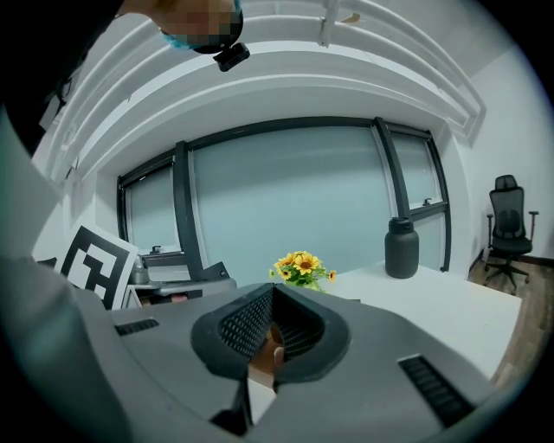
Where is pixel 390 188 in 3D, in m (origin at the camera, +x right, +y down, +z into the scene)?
(0.926, -0.258, 0.841)

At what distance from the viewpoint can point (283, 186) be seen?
2.928 feet

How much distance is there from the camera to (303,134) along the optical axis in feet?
2.906

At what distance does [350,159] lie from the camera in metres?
0.876

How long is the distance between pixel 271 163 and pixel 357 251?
916mm

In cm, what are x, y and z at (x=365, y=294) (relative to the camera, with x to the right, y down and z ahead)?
(29.2, 24.3, 34.3)

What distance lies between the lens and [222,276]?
0.526 feet

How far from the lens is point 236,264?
90.6 cm

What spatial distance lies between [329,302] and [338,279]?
499 mm

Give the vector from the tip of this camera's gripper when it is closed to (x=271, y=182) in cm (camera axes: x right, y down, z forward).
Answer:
(-2.6, -31.3, 78.8)

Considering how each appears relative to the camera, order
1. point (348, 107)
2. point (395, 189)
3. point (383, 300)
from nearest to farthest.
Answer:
point (383, 300) < point (348, 107) < point (395, 189)

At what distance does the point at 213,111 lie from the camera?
62.9 centimetres

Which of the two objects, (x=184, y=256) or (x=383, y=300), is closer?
(x=383, y=300)

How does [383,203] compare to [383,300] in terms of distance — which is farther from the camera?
[383,203]

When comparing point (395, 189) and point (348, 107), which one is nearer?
point (348, 107)

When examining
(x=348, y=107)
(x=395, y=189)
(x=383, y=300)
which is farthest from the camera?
(x=395, y=189)

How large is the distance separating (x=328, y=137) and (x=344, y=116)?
9.42 inches

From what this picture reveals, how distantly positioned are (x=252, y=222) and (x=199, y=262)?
1.694 feet

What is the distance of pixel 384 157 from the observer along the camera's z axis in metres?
0.835

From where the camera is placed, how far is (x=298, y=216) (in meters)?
0.890

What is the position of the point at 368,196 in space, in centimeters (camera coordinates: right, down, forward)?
(70.6, -17.9, 87.3)

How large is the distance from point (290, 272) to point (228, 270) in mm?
697

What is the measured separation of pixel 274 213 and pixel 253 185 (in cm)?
24.9

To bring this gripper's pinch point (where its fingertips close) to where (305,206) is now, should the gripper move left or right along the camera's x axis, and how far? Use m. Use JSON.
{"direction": "right", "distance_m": 0.208}

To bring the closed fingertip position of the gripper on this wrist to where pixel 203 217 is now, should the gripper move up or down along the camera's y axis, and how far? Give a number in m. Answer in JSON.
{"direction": "up", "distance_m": 0.072}

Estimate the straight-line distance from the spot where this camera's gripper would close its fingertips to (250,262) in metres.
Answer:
0.853

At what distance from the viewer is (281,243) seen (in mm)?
895
